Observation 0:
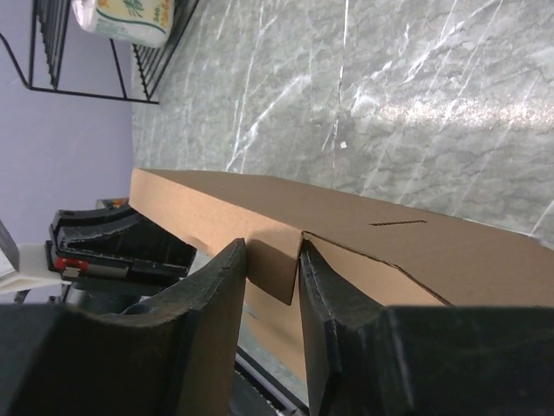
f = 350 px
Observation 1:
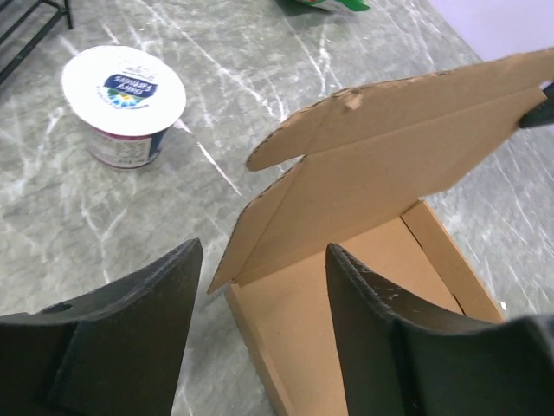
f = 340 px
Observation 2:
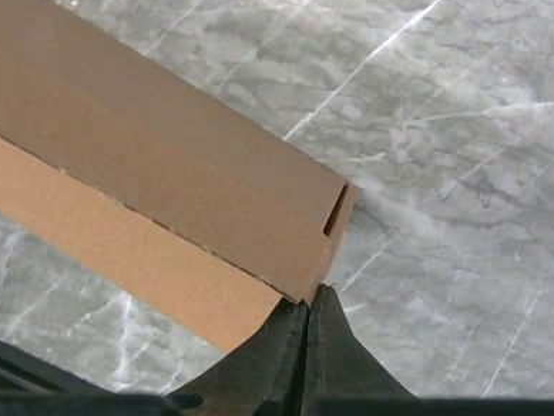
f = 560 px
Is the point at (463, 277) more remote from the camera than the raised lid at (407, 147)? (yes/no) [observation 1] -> Yes
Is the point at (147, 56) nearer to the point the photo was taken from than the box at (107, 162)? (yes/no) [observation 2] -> No
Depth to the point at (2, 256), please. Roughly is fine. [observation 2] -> About 32 centimeters
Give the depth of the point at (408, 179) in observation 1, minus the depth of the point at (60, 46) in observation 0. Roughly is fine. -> -19 centimeters
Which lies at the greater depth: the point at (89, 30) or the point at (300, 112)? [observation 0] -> The point at (89, 30)
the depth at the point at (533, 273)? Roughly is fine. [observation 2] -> About 28 centimeters
